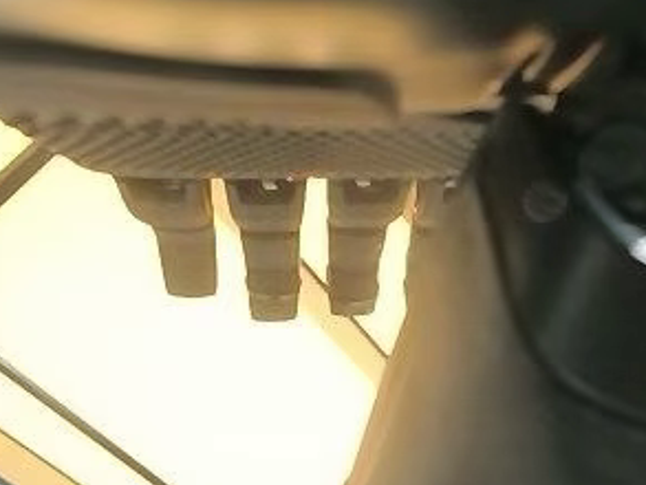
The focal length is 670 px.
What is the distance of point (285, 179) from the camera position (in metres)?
0.088

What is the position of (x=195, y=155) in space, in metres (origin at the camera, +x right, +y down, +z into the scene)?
(-0.014, -0.009, 0.079)

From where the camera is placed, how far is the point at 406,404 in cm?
6.8

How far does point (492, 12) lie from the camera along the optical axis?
0.054m

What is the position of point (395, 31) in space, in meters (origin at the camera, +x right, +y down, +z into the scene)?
(0.006, -0.016, 0.056)

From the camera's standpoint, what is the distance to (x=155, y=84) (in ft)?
0.210

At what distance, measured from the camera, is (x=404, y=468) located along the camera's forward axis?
0.220 ft

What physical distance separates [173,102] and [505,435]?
4.4cm

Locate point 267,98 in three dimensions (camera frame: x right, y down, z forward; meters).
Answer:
(-0.005, -0.013, 0.066)

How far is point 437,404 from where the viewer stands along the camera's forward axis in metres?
0.064

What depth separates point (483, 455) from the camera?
6.0 cm

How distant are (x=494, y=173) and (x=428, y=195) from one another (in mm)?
26

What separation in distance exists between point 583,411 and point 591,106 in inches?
1.01

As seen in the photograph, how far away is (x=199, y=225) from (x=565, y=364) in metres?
0.071

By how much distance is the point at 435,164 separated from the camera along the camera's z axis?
0.249 feet

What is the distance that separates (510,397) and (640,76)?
0.029 meters

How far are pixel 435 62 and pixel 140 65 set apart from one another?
0.082 feet

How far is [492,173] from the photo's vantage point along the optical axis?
59 mm
